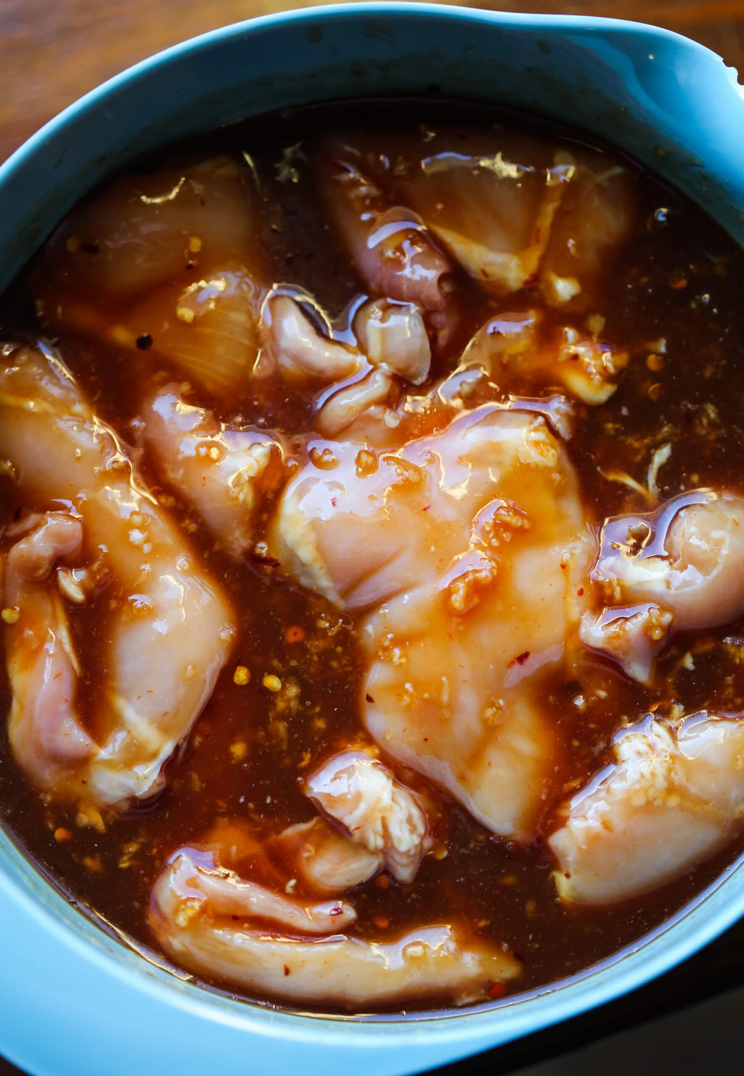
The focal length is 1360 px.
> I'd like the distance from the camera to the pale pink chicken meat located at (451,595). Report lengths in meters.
It's roughly 0.382 meters from the lens.
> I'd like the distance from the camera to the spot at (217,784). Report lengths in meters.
It's roughly 0.395 meters from the lens.
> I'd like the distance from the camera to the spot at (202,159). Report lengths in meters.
It's roughly 0.396 meters from the lens.
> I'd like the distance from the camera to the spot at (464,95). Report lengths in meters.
It's roughly 0.396 meters from the lens.
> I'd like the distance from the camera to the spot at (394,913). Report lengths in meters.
It's roughly 0.395 meters from the lens.
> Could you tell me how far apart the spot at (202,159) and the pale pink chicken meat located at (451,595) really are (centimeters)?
Somewhere around 14.6 centimeters.
